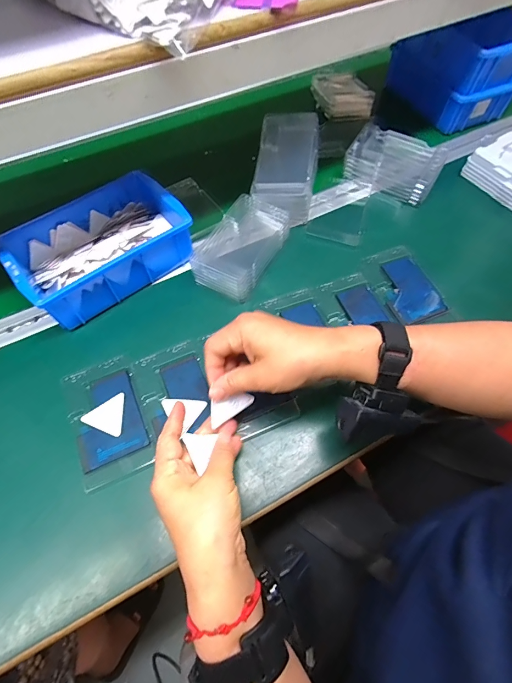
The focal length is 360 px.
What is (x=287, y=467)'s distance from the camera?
35.2 cm

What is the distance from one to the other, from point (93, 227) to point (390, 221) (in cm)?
41.9

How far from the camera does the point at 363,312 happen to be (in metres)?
0.431

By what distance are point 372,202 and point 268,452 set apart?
40.2 centimetres

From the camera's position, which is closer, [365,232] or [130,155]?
[365,232]

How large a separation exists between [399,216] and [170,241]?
33.9cm

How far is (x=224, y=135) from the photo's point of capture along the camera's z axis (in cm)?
63.2

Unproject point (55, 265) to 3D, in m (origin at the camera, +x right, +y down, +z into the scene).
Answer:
(-0.252, -0.096, 0.450)

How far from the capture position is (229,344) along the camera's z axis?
0.311 m

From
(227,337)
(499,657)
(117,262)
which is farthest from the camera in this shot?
(117,262)

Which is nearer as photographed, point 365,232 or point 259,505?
point 259,505

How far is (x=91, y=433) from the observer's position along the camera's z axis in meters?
0.361

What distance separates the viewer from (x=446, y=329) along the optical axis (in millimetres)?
316

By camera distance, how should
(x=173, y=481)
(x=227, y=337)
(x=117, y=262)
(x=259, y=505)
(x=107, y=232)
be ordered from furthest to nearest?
(x=107, y=232)
(x=117, y=262)
(x=259, y=505)
(x=227, y=337)
(x=173, y=481)

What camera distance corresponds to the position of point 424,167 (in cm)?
54.3

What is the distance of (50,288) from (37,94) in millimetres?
198

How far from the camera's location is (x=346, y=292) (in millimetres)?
444

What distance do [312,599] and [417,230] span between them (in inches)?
19.04

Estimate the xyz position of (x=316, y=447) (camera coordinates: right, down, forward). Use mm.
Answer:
(60, 106, 358)

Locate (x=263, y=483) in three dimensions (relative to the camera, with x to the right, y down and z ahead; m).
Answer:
(0.008, 0.137, 0.347)

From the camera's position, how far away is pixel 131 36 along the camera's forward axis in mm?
293

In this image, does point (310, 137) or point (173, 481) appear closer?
point (173, 481)

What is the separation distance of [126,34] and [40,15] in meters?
0.095
